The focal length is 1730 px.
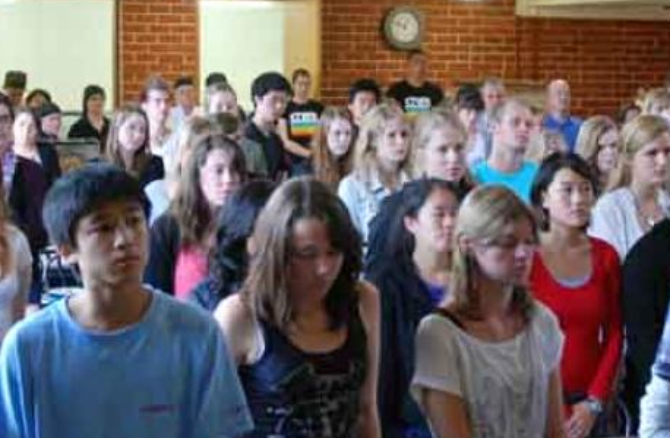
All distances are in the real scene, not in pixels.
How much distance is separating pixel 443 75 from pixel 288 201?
12.9 metres

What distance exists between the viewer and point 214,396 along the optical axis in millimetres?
3506

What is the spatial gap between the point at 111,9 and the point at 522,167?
8.33 m

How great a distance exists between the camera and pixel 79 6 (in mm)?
15788

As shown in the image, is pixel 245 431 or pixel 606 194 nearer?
pixel 245 431

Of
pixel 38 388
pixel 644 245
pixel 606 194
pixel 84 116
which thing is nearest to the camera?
pixel 38 388

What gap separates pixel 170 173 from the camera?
7975 mm

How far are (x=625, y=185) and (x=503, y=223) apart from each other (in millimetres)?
3277

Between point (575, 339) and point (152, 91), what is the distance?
6.12 m

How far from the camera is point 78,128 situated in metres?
13.6

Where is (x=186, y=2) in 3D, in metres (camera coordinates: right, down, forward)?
(-1.34, -1.96, 15.91)

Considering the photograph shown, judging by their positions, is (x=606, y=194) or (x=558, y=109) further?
(x=558, y=109)

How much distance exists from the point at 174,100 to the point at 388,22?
354 centimetres

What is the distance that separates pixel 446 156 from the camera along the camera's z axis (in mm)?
6840

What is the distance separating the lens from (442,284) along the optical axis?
4.98m

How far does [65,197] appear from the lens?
3.49 metres

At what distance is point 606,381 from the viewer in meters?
5.38

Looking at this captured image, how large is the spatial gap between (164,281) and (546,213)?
1.33 meters

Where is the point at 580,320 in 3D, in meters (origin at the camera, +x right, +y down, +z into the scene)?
(0.78, 0.32, 5.45)

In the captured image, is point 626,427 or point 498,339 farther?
point 626,427

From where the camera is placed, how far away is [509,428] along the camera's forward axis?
3.89m

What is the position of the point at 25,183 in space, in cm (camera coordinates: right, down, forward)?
(-149, -17, 847)

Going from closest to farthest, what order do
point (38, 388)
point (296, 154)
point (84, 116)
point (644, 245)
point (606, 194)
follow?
point (38, 388) → point (644, 245) → point (606, 194) → point (296, 154) → point (84, 116)
